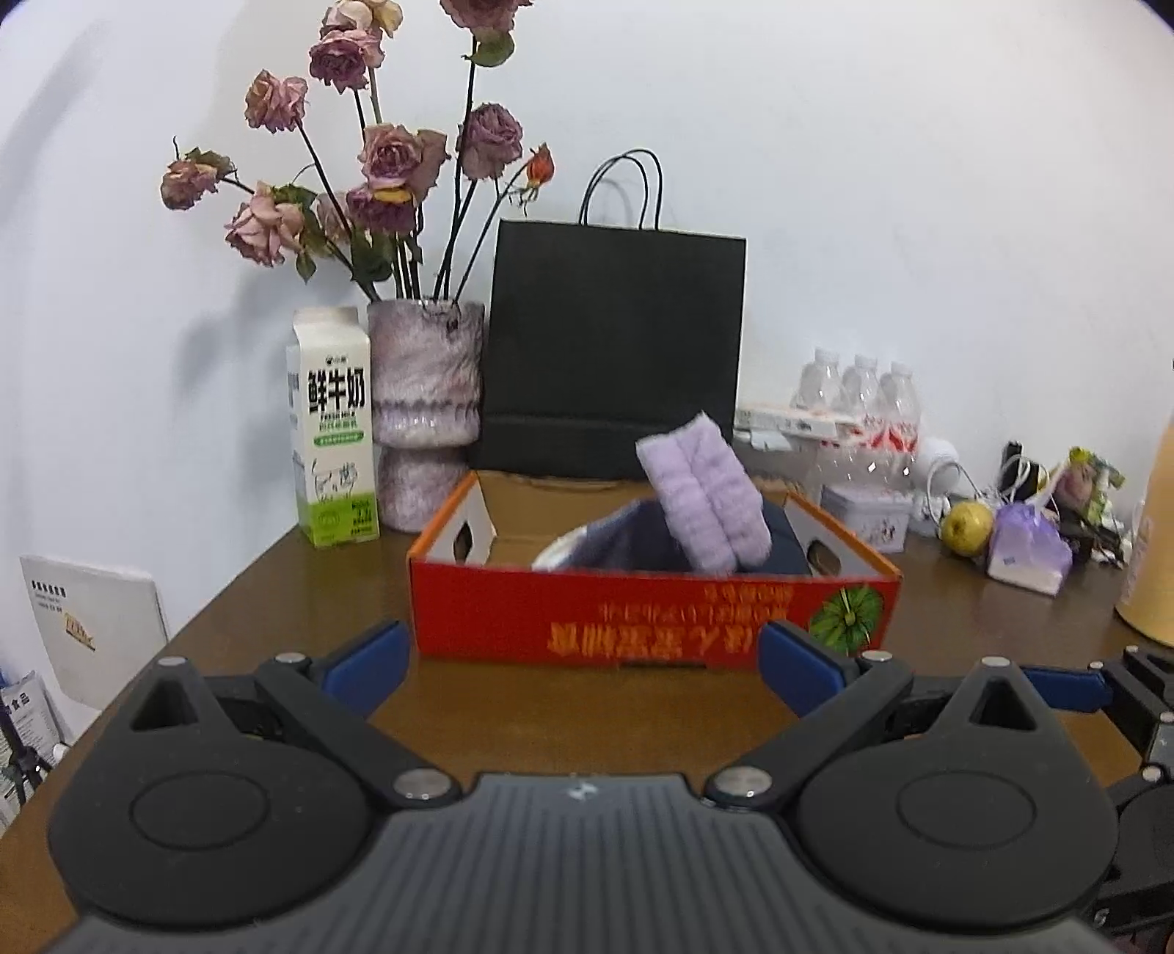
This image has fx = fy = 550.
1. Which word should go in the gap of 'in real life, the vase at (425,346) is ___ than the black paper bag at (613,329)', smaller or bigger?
Smaller
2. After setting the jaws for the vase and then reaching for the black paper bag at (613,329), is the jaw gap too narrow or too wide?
Too narrow
